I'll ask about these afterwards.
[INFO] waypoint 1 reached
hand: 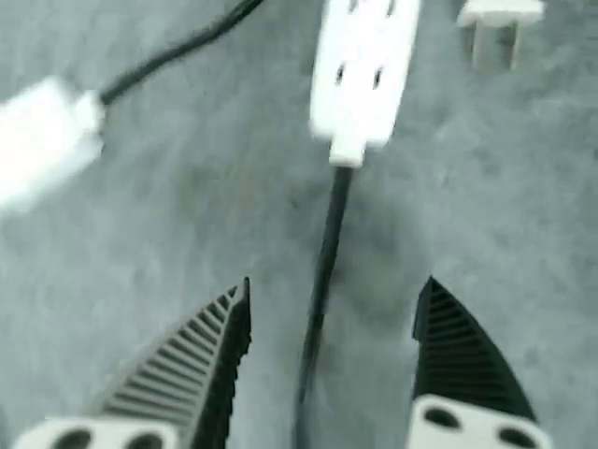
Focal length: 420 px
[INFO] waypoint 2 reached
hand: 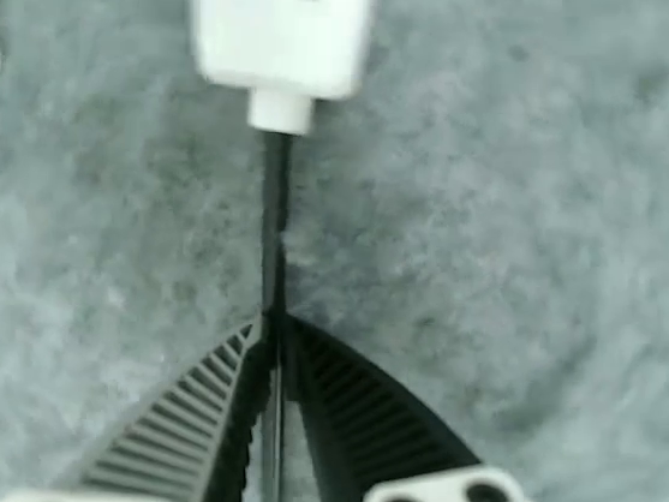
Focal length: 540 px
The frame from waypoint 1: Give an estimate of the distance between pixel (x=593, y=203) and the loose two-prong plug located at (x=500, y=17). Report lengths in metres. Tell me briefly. Straight line: 0.070 m.
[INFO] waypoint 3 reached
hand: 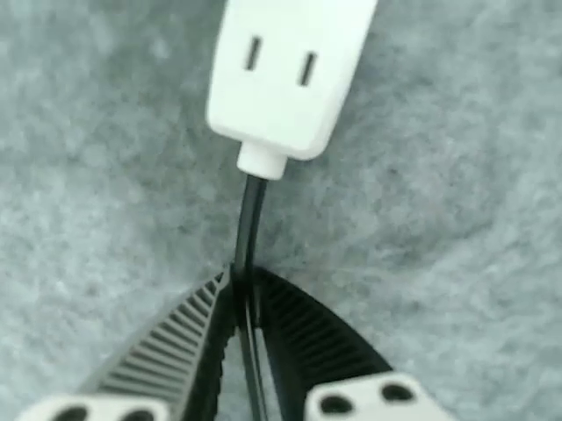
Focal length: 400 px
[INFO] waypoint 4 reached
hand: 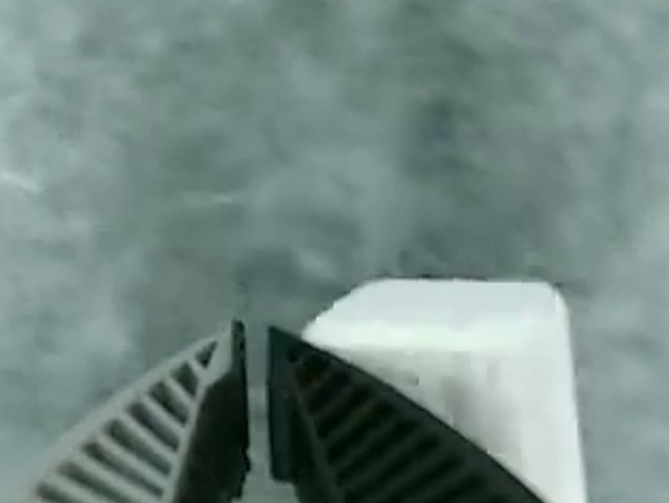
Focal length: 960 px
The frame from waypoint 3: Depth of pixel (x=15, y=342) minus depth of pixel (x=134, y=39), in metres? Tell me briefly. Pixel (x=15, y=342) is farther by 0.024 m.
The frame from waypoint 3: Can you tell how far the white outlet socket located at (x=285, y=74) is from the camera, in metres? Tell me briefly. Somewhere near 0.086 m.
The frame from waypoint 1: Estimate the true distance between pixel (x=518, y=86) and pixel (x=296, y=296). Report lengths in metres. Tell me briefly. approx 0.109 m
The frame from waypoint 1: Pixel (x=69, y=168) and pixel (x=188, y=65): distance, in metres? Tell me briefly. Around 0.067 m.
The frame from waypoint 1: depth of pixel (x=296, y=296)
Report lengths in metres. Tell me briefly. 0.161 m.
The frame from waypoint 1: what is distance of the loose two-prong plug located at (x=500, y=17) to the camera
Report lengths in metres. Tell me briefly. It's about 0.144 m away.
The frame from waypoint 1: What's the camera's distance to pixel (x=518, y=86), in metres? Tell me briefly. That's 0.148 m.
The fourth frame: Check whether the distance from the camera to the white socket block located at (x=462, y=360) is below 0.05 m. no
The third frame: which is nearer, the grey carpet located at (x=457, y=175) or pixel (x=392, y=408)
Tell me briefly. Pixel (x=392, y=408) is closer to the camera.
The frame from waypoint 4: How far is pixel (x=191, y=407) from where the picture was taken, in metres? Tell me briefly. 0.107 m or so.
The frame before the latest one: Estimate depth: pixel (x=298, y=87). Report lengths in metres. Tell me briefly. Maybe 0.086 m.
